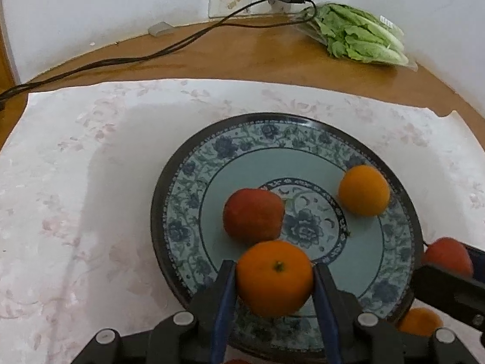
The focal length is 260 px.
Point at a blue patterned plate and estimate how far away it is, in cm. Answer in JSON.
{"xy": [298, 158], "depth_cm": 19.9}
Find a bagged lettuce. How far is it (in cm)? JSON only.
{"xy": [351, 32], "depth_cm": 35.8}
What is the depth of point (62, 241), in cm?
12.5
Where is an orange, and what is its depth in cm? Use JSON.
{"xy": [274, 282], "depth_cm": 10.4}
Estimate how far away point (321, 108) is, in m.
0.26
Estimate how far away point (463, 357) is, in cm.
5.2
